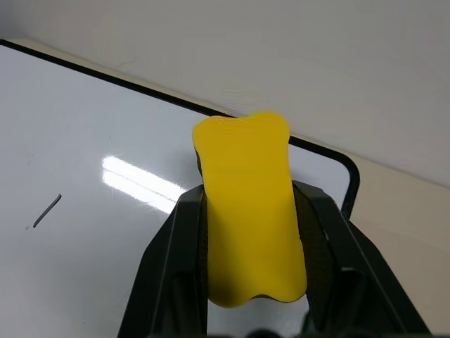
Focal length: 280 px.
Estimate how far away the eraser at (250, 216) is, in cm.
10.0
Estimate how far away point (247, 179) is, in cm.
9.6
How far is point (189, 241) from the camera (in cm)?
6.6
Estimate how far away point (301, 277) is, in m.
0.083
